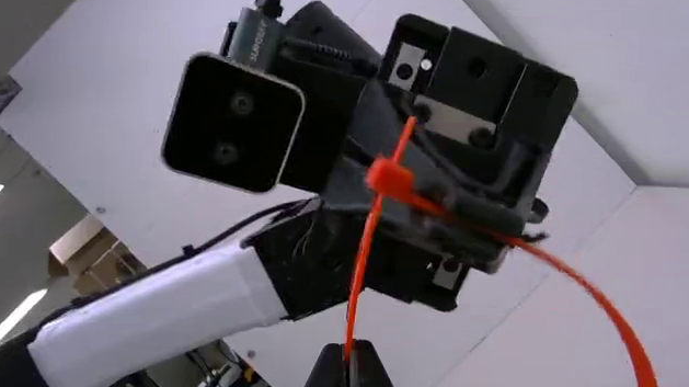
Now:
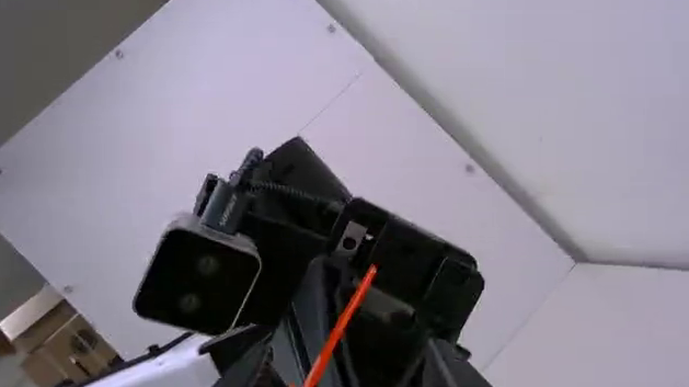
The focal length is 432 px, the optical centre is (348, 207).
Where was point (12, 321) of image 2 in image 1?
[61, 246]
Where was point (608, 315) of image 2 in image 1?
[676, 239]
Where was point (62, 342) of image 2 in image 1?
[109, 265]
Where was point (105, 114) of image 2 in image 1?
[121, 22]
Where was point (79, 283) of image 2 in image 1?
[109, 205]
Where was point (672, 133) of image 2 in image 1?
out of view
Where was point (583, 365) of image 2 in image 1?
[643, 292]
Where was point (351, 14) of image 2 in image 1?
out of view
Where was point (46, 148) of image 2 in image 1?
[63, 62]
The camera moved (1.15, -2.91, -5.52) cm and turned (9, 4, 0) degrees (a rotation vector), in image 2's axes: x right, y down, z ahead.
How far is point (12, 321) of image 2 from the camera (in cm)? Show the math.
Match in image 1: (61, 246)
Lens distortion: small
Corrected for the turn = (61, 246) rotated by (-9, -4, 0) degrees = (6, 320)
Disparity in x = 6 - 12 = -6 px, too small to triangulate
Estimated depth ≈ 256.2 cm
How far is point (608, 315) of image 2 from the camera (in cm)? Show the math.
Match in image 1: (676, 239)
Lens distortion: small
Corrected for the turn = (676, 239) rotated by (-9, -4, 0) degrees = (638, 305)
Disparity in x = 638 - 608 = 30 px
Pixels from centre = 638 - 348 = 290 px
Depth = (focal length * move right - pixels from centre * move ahead) / disparity = (432 * 1.15 - 290 * (-5.52)) / 30 = (496.8 - (-1600.8)) / 30 = 2097.6 / 30 = 69.9 cm
